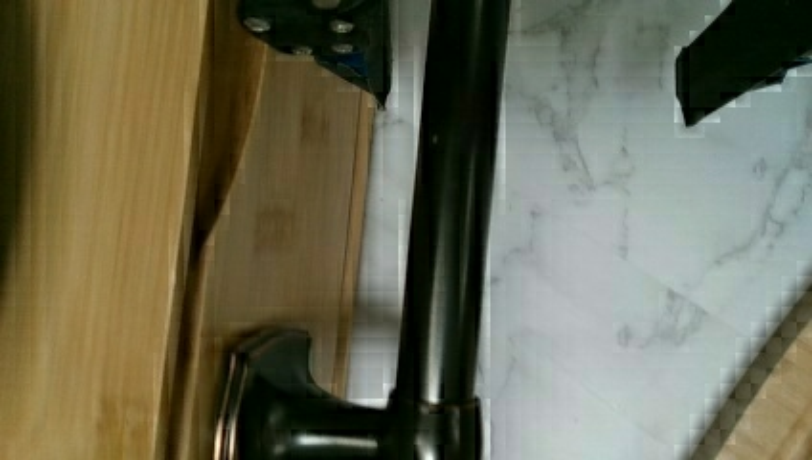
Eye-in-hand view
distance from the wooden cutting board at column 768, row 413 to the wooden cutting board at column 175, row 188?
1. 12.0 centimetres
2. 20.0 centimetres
2
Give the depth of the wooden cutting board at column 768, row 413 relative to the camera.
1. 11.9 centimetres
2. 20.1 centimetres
2
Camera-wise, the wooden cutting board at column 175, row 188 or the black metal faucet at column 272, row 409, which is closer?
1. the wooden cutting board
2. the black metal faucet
1
